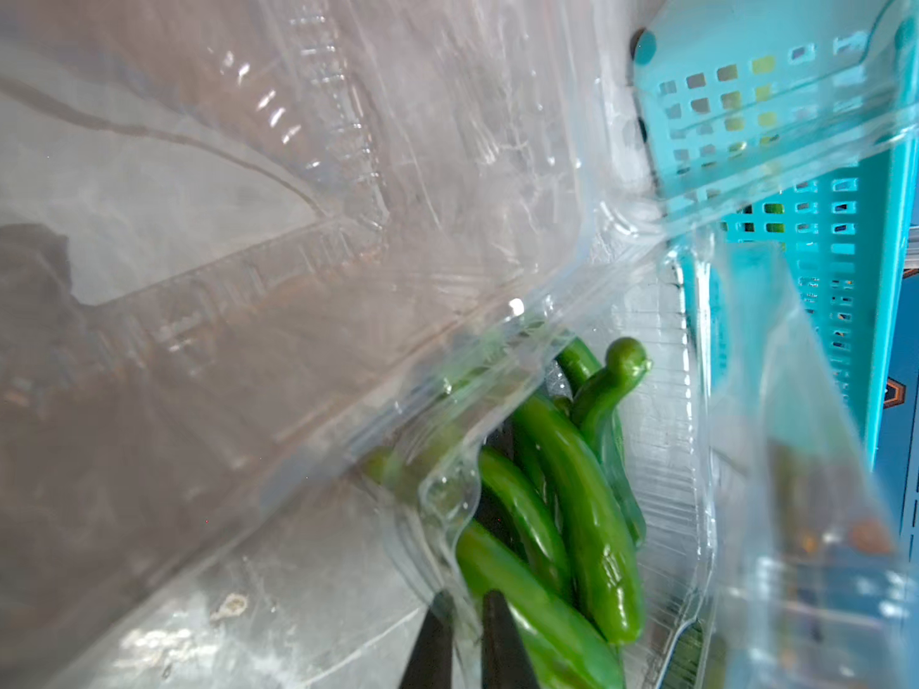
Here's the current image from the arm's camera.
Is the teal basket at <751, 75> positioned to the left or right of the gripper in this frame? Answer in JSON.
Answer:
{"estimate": "right"}
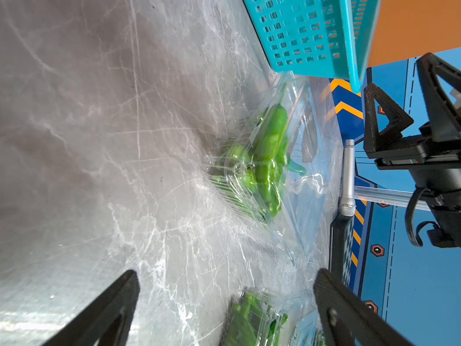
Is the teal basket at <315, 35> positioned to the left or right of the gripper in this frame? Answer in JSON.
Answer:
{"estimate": "right"}
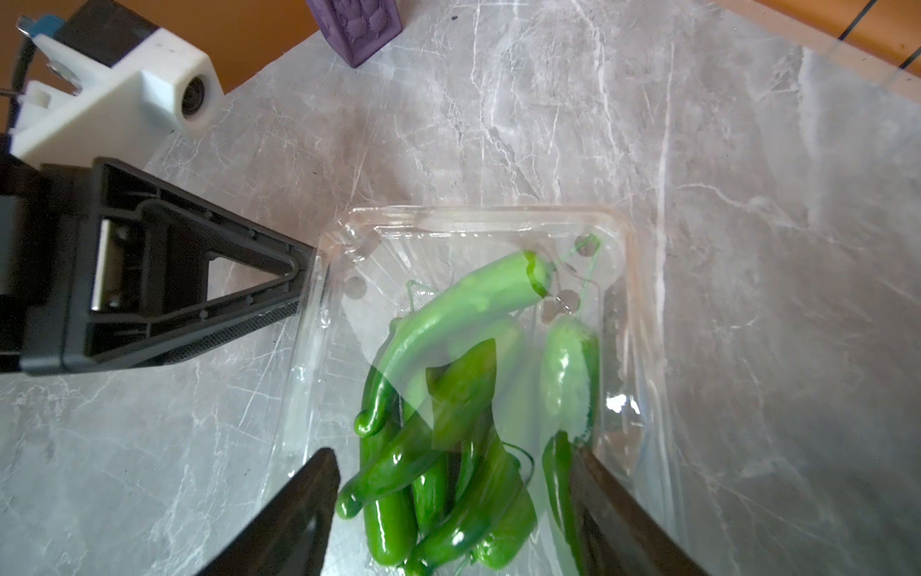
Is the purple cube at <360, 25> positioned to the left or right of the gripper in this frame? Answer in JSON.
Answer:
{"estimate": "left"}
